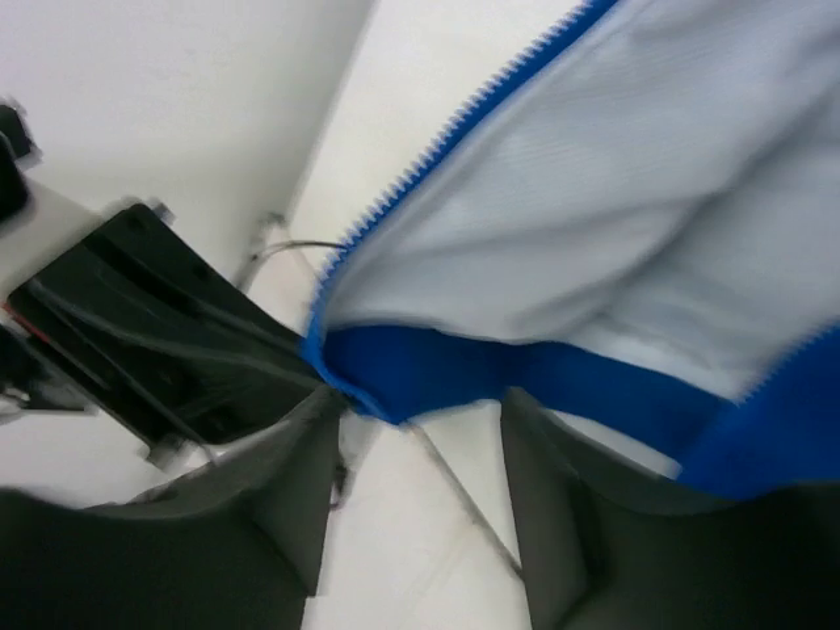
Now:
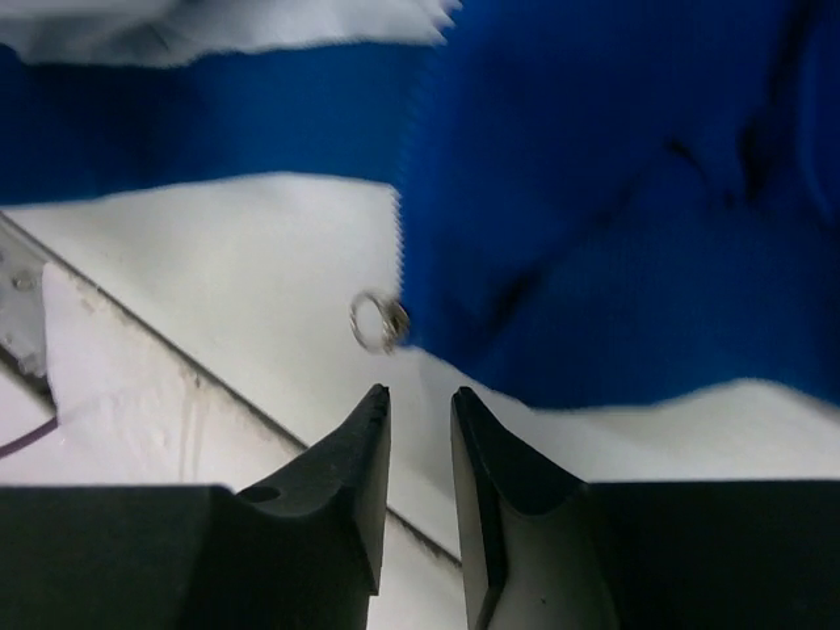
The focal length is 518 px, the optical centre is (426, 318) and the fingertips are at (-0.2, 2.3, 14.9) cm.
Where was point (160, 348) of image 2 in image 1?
[451, 486]
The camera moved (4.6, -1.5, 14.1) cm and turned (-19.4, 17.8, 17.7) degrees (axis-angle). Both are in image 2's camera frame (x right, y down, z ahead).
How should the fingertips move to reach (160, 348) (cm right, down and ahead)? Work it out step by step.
Same point in image 1: (451, 486)
Lens distortion: small
With the camera's turn undone = (451, 486) rotated by (19.4, -17.8, -17.7) degrees = (313, 318)
Shift in x = 313 - 160 = 153 px
Pixels from centre = 313 - 426 = -113 px
Depth = (focal length * move right - pixels from centre * move ahead) / shift = (518 * 4.6 - (-113) * 14.1) / 153 = (2382.8 - (-1593.3)) / 153 = 3976.1 / 153 = 26.0 cm
Right of the camera = (x - centre x) * depth / focal length = (160 - 426) * 26.0 / 518 = -13.4 cm
Down from the camera = (y - centre y) * depth / focal length = (348 - 318) * 26.0 / 518 = 1.5 cm
Offset = (right, down, depth) - fingertips = (-13.4, 1.5, 26.0) - (-0.2, 2.3, 14.9) = (-13.2, -0.8, 11.1) cm
Would closing now pinch that exact spot? no
